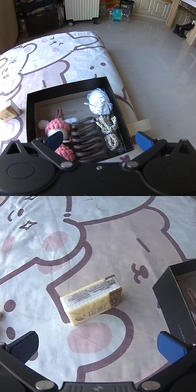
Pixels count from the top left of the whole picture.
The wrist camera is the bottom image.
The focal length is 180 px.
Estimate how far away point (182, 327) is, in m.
0.215
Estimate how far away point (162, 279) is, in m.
0.239
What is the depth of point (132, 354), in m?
0.241
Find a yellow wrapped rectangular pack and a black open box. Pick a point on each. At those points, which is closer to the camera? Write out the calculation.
Yellow wrapped rectangular pack: at (92, 302), depth ≈ 21.3 cm
Black open box: at (167, 298), depth ≈ 24.0 cm
Comparison: 21.3 < 24.0
Closer to the camera: yellow wrapped rectangular pack
